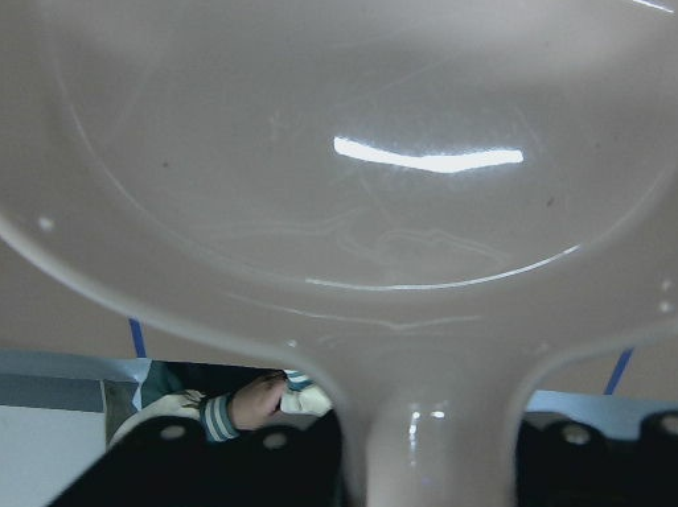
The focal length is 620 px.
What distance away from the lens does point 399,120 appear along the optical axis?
18.9 centimetres

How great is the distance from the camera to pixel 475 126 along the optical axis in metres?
0.188

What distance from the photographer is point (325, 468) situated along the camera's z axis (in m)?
0.099

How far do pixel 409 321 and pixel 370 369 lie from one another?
3.2 cm

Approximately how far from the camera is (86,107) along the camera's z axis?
18.2cm

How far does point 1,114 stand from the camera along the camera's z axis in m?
0.159

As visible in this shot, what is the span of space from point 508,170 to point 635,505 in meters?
0.118

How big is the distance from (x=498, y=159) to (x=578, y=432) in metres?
0.104

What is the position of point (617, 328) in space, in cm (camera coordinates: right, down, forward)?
(6.2, 1.7, 13.6)

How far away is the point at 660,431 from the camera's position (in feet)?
0.319

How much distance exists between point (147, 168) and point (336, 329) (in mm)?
80

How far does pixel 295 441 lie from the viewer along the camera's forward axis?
103 millimetres

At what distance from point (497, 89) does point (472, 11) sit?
24 millimetres

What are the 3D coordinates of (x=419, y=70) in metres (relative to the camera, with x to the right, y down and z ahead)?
(0.025, -0.056, 0.185)

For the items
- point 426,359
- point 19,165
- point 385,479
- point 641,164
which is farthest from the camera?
point 641,164

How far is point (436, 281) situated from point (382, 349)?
0.175ft

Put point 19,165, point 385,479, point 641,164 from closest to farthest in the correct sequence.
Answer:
point 385,479 → point 19,165 → point 641,164

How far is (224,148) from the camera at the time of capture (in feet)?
0.624

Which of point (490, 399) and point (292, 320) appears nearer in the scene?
point (490, 399)

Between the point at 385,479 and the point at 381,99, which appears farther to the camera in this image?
the point at 381,99

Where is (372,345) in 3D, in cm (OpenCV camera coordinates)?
(0.7, 2.0, 13.7)

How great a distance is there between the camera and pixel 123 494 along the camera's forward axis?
0.092 metres
